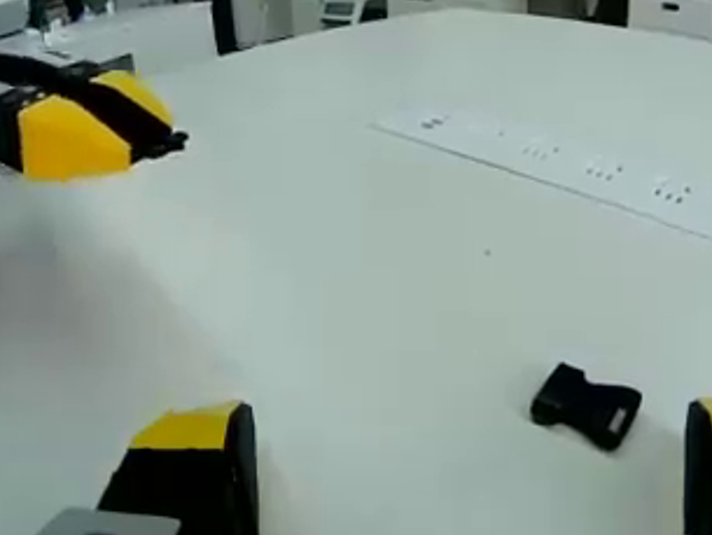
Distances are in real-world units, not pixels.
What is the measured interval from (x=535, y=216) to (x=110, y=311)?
0.203 meters

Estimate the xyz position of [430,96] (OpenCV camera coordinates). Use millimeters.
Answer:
(59, -140, 385)

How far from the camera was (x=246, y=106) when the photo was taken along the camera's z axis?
1.400 ft

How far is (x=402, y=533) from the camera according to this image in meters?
0.113

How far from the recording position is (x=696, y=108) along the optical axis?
0.319 meters

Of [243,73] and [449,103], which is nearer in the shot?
[449,103]

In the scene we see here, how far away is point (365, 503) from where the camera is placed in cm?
12.2

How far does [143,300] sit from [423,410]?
0.440 feet

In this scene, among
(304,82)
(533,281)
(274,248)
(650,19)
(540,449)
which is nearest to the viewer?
(540,449)

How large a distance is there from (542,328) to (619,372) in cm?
3.3

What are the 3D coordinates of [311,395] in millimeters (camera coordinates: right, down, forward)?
(-15, 41, 156)

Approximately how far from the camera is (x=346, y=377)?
161 millimetres

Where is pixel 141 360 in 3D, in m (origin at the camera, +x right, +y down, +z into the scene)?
(-0.084, 0.037, 0.177)

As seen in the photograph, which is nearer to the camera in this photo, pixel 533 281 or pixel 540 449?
pixel 540 449

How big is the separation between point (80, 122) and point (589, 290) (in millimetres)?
202

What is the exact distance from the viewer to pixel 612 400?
124mm

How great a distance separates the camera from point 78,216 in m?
0.288

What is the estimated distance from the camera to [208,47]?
1.956m

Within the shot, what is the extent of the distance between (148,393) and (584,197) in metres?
0.217

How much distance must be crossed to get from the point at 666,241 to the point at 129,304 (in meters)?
0.242

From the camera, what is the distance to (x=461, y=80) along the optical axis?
16.52 inches

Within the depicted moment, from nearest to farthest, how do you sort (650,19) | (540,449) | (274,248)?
(540,449) < (274,248) < (650,19)

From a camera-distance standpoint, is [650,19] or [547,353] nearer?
[547,353]
